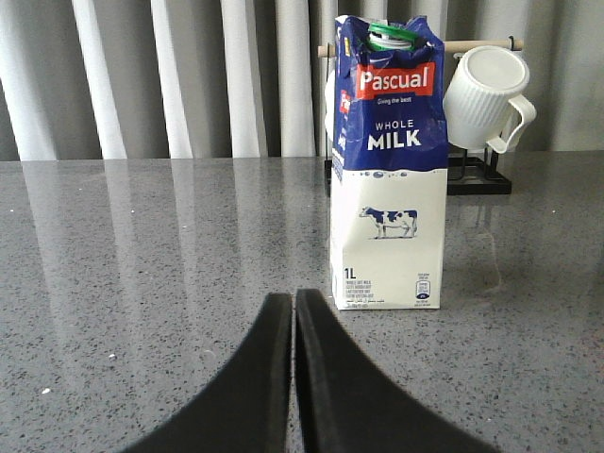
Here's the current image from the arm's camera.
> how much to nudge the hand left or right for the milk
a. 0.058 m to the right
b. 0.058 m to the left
a.
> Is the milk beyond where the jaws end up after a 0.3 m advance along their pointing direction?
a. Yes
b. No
b.
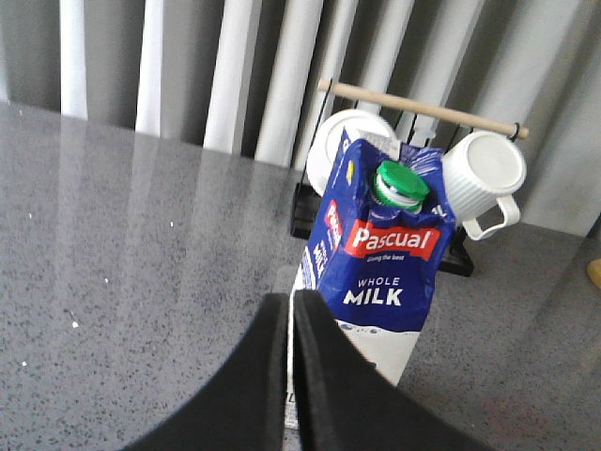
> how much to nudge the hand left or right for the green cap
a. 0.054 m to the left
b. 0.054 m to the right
b.
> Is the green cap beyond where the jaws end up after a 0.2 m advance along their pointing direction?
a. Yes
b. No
b.
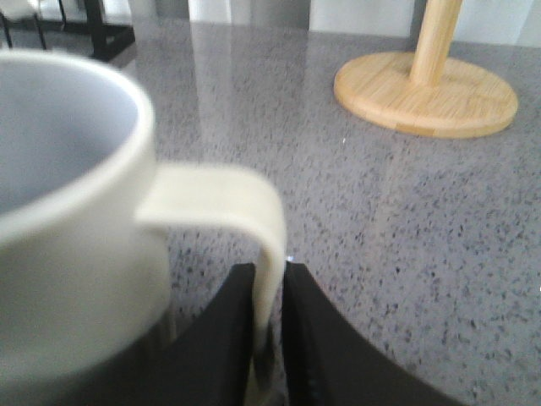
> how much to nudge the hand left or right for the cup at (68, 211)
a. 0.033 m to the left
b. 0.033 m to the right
a.
